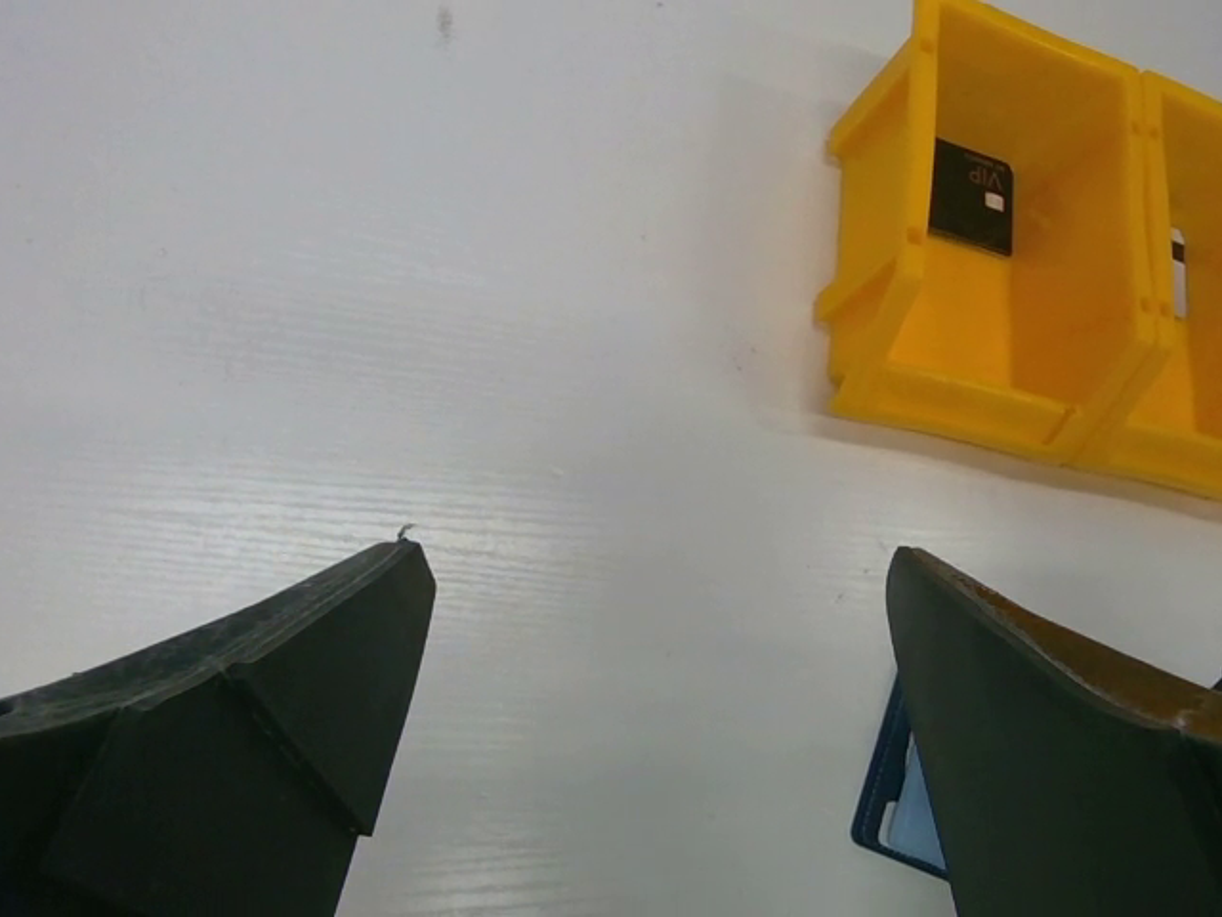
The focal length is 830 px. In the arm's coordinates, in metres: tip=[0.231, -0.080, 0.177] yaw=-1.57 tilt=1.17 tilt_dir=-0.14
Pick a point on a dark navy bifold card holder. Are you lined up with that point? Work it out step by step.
Dark navy bifold card holder: pixel (892, 830)
Spot straight below the gripper: (528, 623)
Offset right in the picture ~ 0.149 m
Offset up in the picture ~ -0.078 m
Picture right, in the arm's axes = (cos(yaw), sin(yaw)) = (cos(-1.57), sin(-1.57)) = (0.001, -1.000)
Picture up, in the arm's axes = (-sin(yaw), cos(yaw)) = (1.000, 0.001)
Move = offset right * picture right + offset up * picture up = 0.149 * (0.001, -1.000) + (-0.078) * (1.000, 0.001) = (-0.078, -0.149) m
Target = tip + move = (0.231, -0.080) + (-0.078, -0.149) = (0.153, -0.229) m
Distance to move = sqrt((-0.078)**2 + (-0.149)**2) = 0.168 m
Lined up (within 0.02 m)? 0.168 >= 0.02, so no
